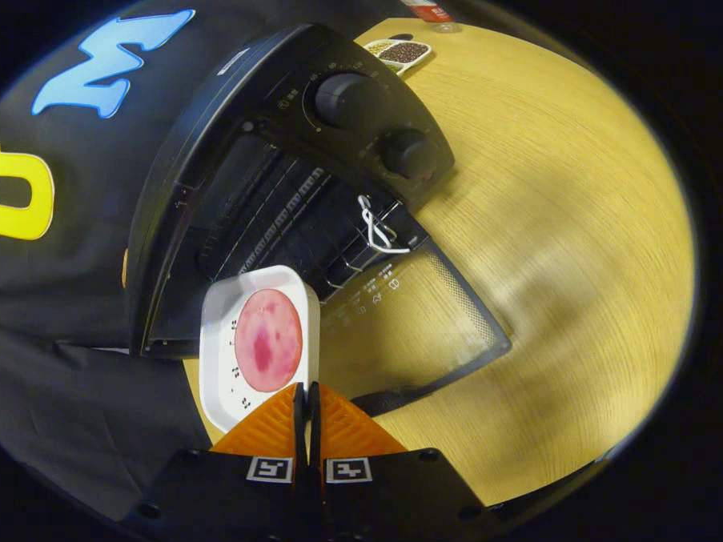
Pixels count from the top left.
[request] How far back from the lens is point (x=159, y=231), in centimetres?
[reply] 11.3 centimetres
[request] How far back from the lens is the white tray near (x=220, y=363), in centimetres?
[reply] 19.9 centimetres
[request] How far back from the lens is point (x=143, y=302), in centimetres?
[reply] 13.8 centimetres
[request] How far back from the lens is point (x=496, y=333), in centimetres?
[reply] 16.2 centimetres
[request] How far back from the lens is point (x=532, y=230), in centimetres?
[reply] 16.5 centimetres
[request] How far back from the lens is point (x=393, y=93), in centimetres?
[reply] 11.1 centimetres
